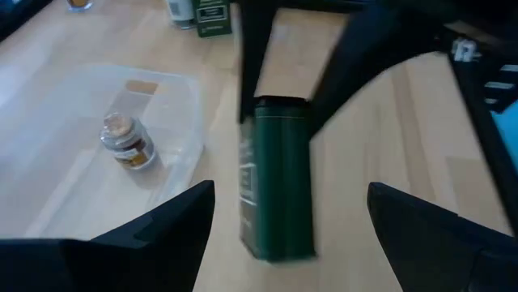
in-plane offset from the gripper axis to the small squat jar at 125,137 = 14.2 cm to the left, 2.0 cm down
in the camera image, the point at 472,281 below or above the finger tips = below
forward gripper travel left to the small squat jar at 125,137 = 14.3 cm
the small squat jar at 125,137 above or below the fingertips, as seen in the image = above
